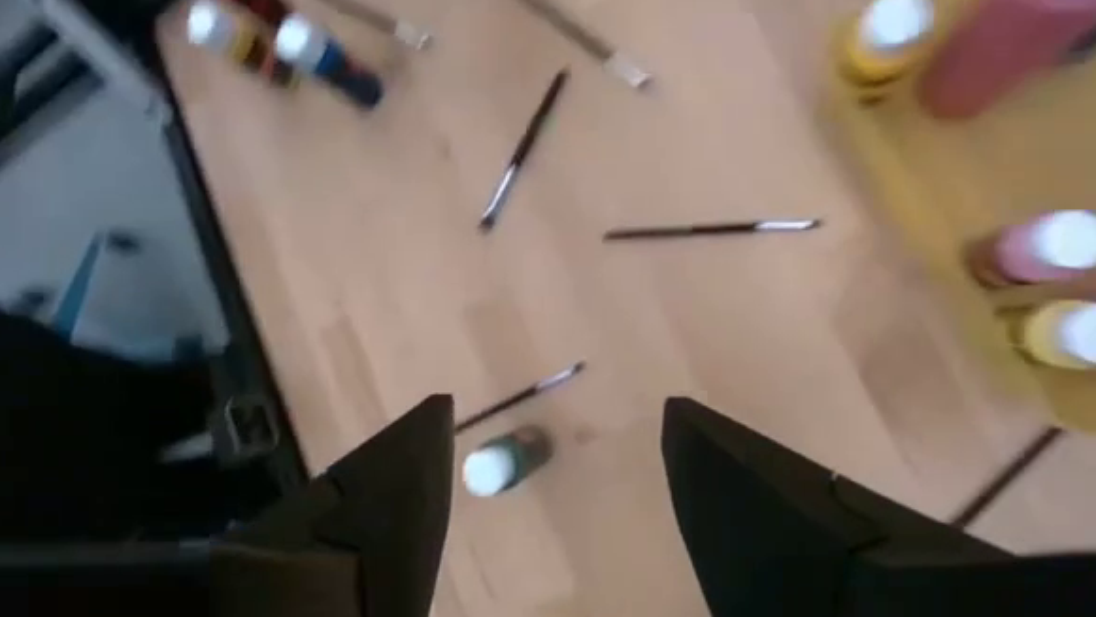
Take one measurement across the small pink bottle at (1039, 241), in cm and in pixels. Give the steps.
Physical size: about 3.0 cm
Edges: (1033, 220), (1052, 279)
Apparent size = sqrt((1052 - 1033)^2 + (279 - 220)^2) = 62 px
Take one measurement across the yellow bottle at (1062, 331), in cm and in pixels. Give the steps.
Physical size: about 3.2 cm
Edges: (1062, 300), (1062, 366)
Apparent size = 366 - 300 = 66 px
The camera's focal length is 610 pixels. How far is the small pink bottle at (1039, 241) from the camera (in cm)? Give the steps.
Distance from the camera = focal length * physical size / apparent size = 610 * 3.0 / 62 = 29.5 cm
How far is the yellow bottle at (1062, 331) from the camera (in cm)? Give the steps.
Distance from the camera = focal length * physical size / apparent size = 610 * 3.2 / 66 = 29.6 cm
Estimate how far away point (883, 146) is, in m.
0.388
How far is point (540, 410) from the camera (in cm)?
46.1
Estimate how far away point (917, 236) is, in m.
0.379
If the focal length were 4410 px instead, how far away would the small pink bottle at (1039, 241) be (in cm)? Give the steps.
Distance from the camera = focal length * physical size / apparent size = 4410 * 3.0 / 62 = 213.4 cm
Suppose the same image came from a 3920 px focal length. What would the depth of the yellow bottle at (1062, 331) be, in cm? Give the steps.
Distance from the camera = focal length * physical size / apparent size = 3920 * 3.2 / 66 = 190.1 cm
